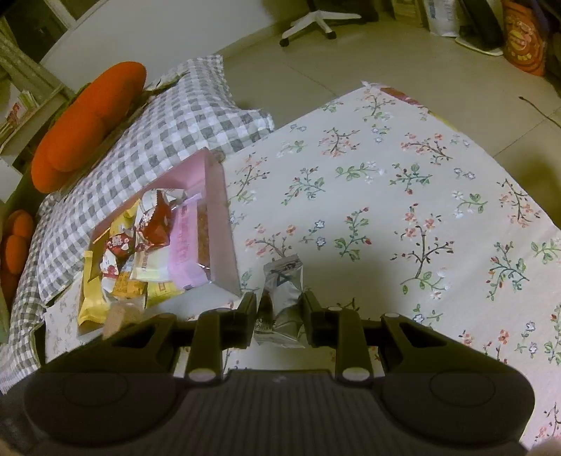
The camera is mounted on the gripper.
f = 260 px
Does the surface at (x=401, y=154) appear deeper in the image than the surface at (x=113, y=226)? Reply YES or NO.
NO
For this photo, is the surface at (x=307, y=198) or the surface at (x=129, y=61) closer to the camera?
The surface at (x=307, y=198)
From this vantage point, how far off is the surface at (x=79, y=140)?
35.3 centimeters
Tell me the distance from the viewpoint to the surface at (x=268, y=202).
28.2 centimeters
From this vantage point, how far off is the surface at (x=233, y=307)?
23.6 centimeters
